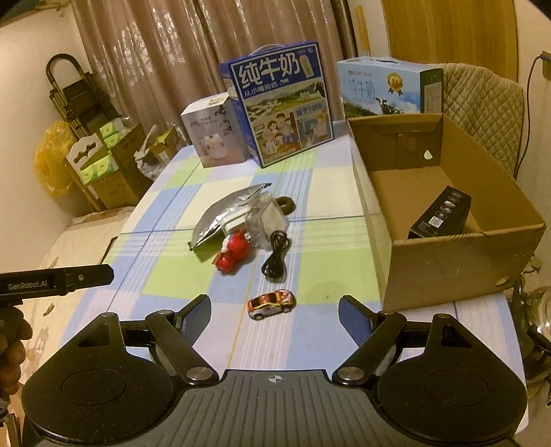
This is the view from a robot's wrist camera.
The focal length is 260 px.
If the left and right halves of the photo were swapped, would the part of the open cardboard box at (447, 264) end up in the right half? no
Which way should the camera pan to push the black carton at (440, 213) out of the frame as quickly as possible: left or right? left
